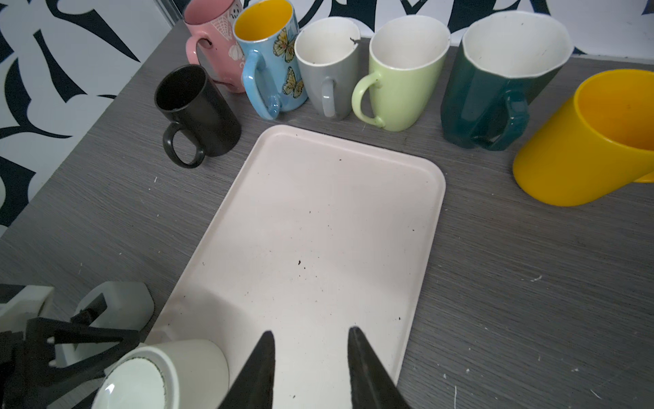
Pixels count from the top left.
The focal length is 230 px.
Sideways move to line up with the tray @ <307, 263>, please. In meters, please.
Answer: left by 0.011 m
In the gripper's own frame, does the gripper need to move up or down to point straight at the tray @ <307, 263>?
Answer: down
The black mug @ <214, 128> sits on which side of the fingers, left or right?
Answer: left
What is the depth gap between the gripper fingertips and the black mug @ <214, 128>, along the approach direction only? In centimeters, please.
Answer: 28.4 cm
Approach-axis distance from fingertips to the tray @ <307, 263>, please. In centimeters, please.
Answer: 16.0 cm
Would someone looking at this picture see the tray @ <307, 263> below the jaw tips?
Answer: no
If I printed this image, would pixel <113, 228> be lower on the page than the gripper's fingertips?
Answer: no
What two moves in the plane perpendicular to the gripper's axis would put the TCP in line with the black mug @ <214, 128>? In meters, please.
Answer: left by 0.150 m and up by 0.033 m
